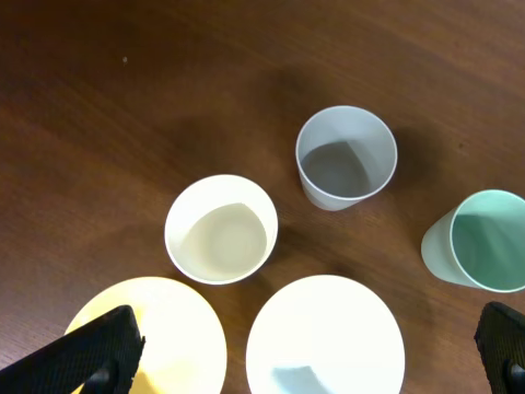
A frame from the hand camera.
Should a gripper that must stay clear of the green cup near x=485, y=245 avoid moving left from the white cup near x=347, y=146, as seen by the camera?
No
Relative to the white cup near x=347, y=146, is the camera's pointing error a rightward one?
No
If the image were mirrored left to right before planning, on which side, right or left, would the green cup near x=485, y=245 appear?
Left
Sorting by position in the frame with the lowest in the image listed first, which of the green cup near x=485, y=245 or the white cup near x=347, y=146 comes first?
The green cup
